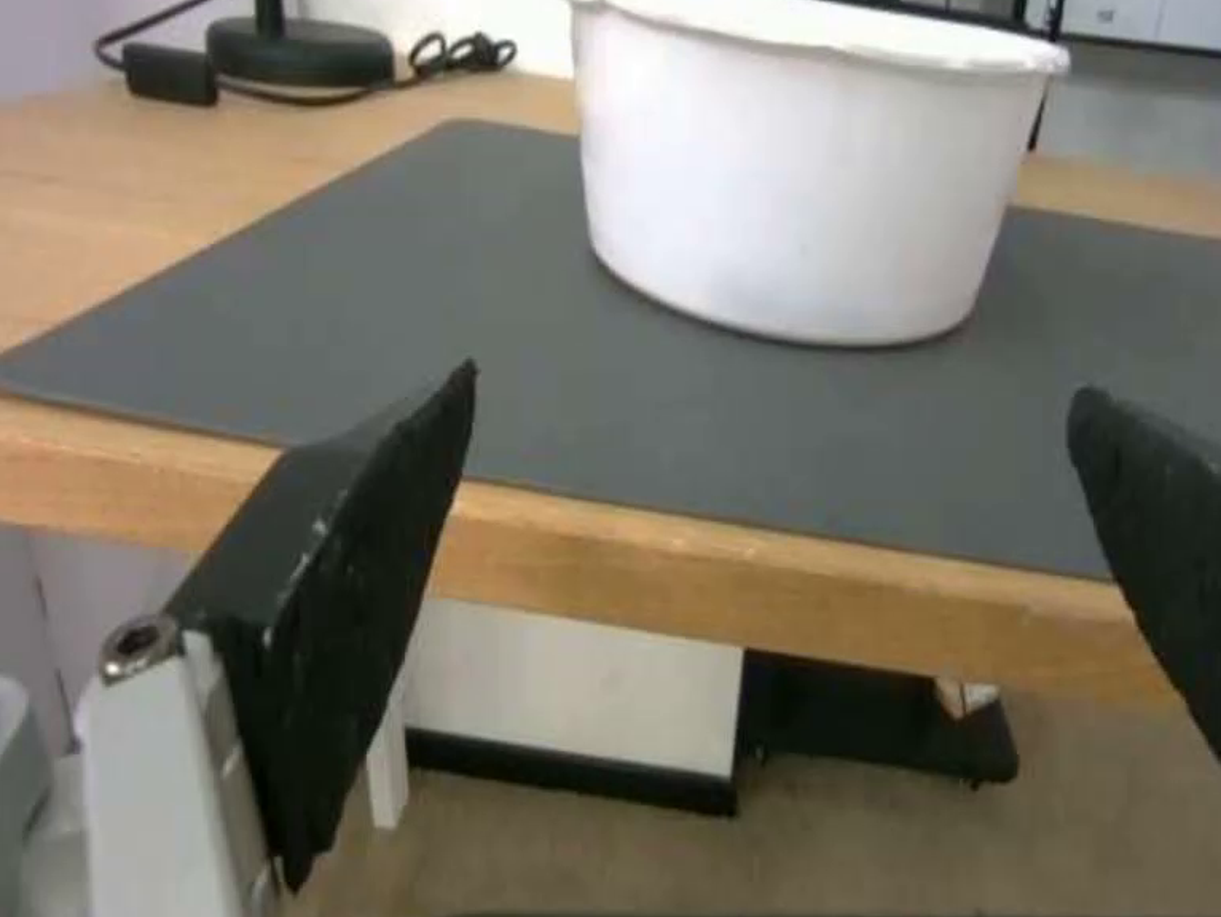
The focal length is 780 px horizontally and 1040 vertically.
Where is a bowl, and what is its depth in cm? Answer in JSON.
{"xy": [816, 171], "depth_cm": 28.4}
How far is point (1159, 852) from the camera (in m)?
1.175
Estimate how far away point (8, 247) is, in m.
0.309
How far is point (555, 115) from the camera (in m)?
0.655
